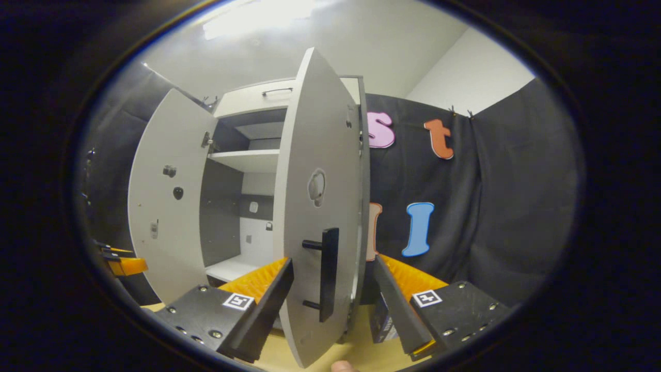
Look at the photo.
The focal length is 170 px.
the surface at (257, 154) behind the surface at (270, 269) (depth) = 327 millimetres
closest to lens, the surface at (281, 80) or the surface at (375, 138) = the surface at (281, 80)
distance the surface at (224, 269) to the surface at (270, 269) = 526 millimetres
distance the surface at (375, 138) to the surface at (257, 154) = 556 millimetres
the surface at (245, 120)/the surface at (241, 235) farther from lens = the surface at (241, 235)
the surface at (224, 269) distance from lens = 440 millimetres
